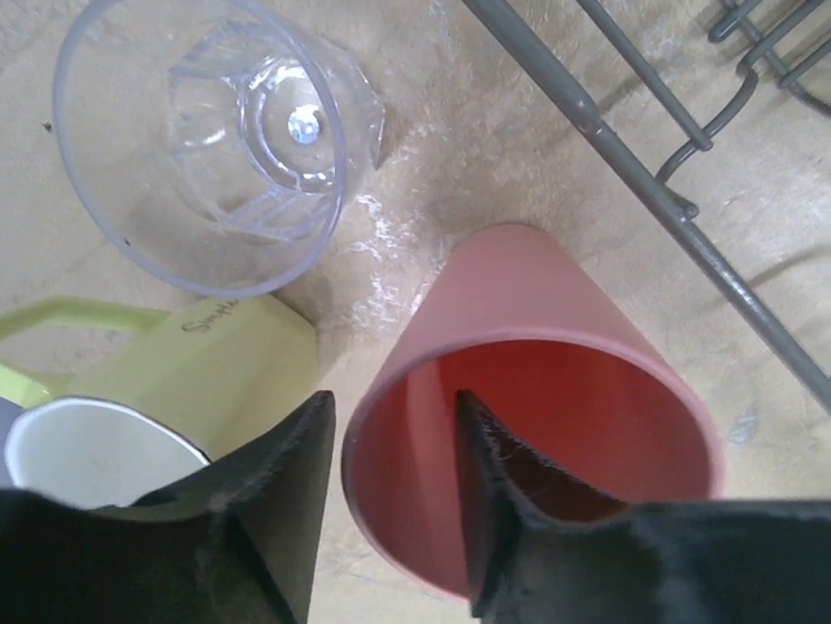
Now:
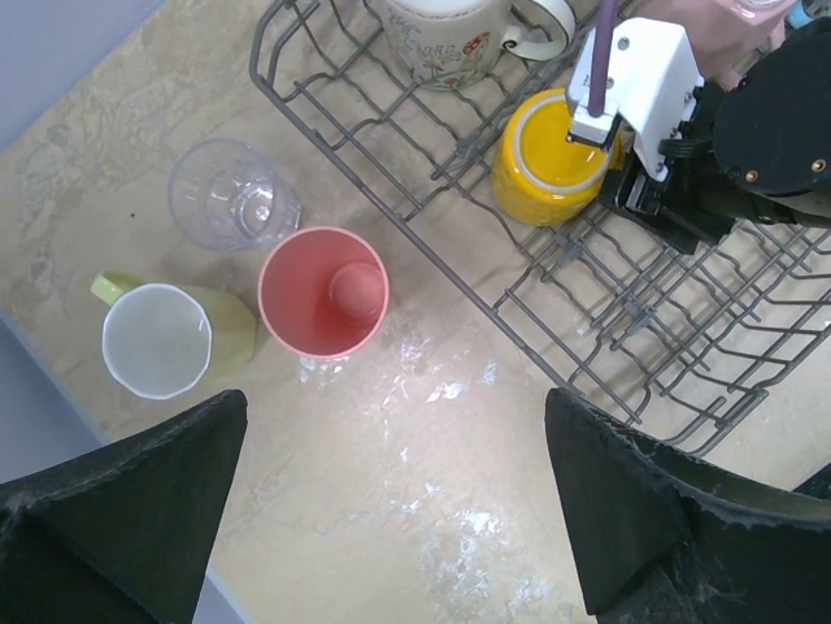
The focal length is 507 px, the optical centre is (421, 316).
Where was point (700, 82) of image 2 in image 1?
out of view
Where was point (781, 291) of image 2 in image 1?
out of view
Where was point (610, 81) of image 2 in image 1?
out of view
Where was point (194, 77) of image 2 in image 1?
out of view
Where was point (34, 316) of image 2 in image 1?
out of view
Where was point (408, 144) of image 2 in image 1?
out of view
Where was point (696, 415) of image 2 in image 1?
out of view
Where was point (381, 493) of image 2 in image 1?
hidden
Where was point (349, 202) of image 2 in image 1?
[494, 95]
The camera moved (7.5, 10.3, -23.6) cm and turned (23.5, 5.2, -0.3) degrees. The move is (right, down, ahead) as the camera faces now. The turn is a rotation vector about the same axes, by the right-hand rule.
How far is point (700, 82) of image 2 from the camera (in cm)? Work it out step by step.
Match in image 1: out of view, so can't triangulate
Depth ≈ 26.8 cm
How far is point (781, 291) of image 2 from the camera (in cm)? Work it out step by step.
Match in image 1: out of view, so can't triangulate
Depth ≈ 43.1 cm
